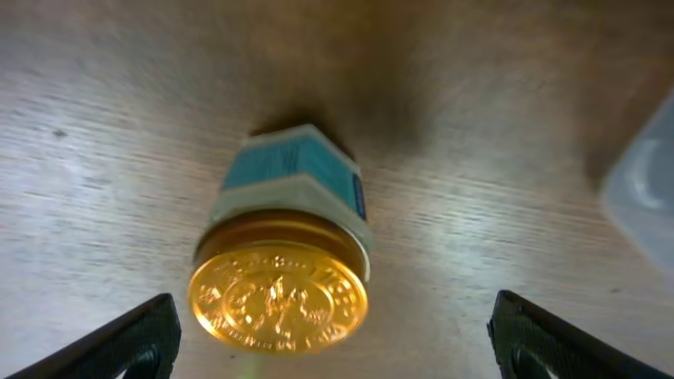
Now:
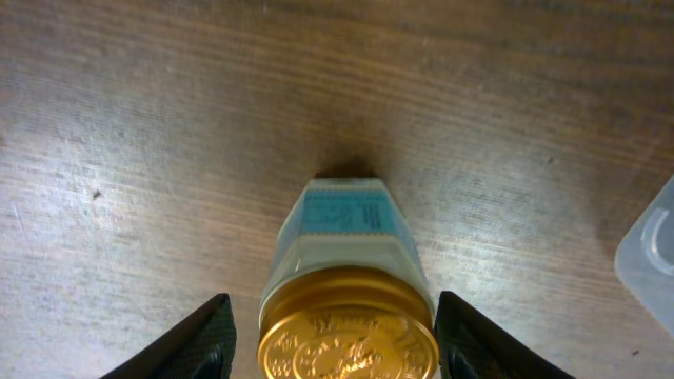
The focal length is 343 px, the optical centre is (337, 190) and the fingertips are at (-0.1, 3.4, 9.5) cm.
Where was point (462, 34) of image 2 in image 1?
out of view
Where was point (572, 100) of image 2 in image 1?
[564, 17]
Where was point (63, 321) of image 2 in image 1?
[41, 274]
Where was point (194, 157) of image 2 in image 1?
[160, 88]
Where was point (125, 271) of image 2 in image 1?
[100, 218]
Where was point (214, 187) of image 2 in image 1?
[185, 123]
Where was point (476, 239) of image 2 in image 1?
[463, 175]
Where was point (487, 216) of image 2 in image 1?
[473, 150]
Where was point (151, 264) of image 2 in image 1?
[126, 210]
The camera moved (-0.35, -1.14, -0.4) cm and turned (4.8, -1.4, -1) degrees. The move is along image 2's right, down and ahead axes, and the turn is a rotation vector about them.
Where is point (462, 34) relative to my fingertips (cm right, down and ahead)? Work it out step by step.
Same point in image 1: out of view, so can't triangulate
Depth: about 8.7 cm
Right of the camera = (x - centre x) * depth / focal length = (462 - 337) * 8.7 / 343 = 3.2 cm
Down from the camera = (y - centre y) * depth / focal length = (34 - 190) * 8.7 / 343 = -4.0 cm
From the fingertips = (right, down, depth) - fingertips = (3.2, -4.0, 8.7) - (-0.1, 3.4, 9.5) = (3.3, -7.4, -0.8) cm
Between the fingers? no
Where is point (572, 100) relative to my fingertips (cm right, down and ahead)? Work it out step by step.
Same point in image 1: (564, 17)
Lens distortion: small
Corrected for the turn = (564, 17) rotated by (-4.8, 1.4, 1) degrees = (570, 53)
Parallax in y = 53 - 100 = -47 px
Pixels from centre = 53 - 190 = -137 px
Depth = (focal length * move down - pixels from centre * move ahead) / parallax = (343 * (-1.14) - (-137) * (-0.4)) / (-47) = (-391.02 - 54.8) / (-47) = -445.82 / (-47) = 9.5 cm
Right of the camera = (x - centre x) * depth / focal length = (572 - 337) * 9.5 / 343 = 6.5 cm
Down from the camera = (y - centre y) * depth / focal length = (100 - 190) * 9.5 / 343 = -2.5 cm
From the fingertips = (right, down, depth) - fingertips = (6.5, -2.5, 9.5) - (-0.1, 3.4, 9.5) = (6.6, -5.9, 0.0) cm
Between the fingers? no
